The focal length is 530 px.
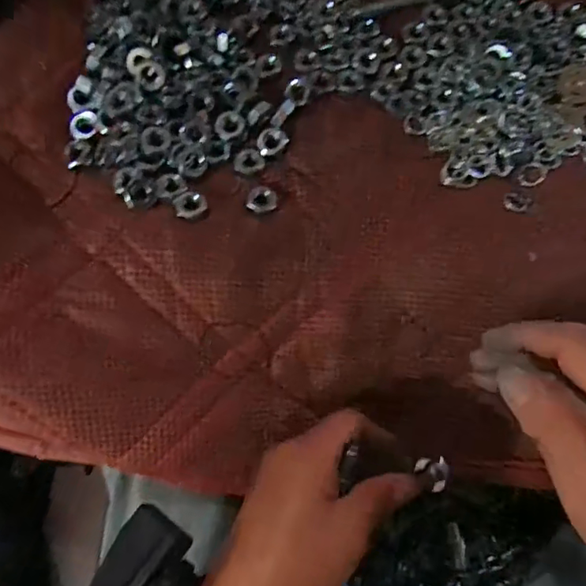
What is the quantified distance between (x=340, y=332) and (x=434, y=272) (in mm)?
62

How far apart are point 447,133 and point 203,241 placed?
0.15 metres

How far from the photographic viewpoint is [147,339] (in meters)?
0.29

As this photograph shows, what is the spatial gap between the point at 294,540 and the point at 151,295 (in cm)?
14.2

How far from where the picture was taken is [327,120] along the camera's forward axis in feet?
1.02

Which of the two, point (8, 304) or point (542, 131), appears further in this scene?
point (542, 131)

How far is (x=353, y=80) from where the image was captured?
31.7 centimetres

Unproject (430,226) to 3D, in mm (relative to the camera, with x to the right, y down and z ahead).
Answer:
(77, -37, 298)

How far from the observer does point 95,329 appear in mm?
281

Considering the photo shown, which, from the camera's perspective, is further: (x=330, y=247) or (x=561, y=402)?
(x=330, y=247)

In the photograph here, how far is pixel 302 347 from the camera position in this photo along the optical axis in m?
0.30

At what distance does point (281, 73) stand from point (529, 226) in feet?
0.55

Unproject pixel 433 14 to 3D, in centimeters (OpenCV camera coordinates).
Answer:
(8.8, -17.5, 33.4)

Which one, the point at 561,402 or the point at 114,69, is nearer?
the point at 561,402

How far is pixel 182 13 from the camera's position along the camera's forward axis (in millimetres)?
314

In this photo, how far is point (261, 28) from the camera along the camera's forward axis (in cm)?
32.8

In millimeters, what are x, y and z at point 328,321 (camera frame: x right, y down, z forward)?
(20, 16, 301)

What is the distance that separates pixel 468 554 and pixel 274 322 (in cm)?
24.4

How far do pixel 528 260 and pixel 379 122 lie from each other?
0.379 feet

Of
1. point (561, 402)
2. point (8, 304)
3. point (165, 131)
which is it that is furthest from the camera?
point (165, 131)

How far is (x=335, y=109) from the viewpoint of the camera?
31.2 cm

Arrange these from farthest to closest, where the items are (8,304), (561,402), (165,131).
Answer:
1. (165,131)
2. (8,304)
3. (561,402)

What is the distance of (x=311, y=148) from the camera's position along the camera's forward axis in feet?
1.01
